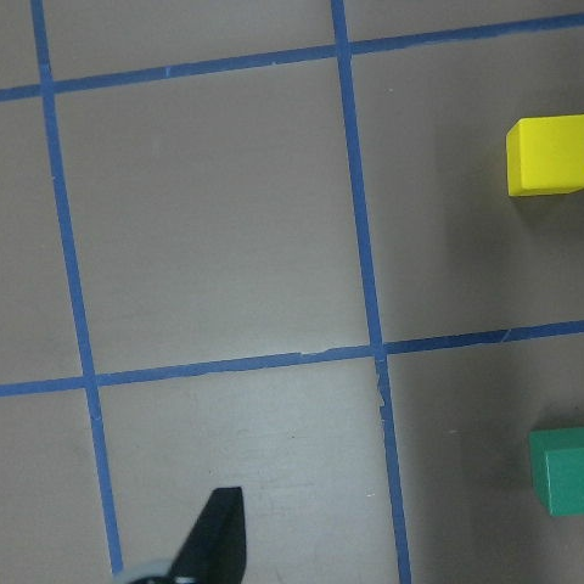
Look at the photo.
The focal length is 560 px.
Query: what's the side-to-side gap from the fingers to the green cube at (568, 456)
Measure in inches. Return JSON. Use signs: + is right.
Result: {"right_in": 5.1}
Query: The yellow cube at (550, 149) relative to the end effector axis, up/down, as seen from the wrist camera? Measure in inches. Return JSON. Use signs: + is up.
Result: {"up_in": 5.2}
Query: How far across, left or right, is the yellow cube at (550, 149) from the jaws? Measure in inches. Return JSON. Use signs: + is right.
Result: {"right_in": 4.4}
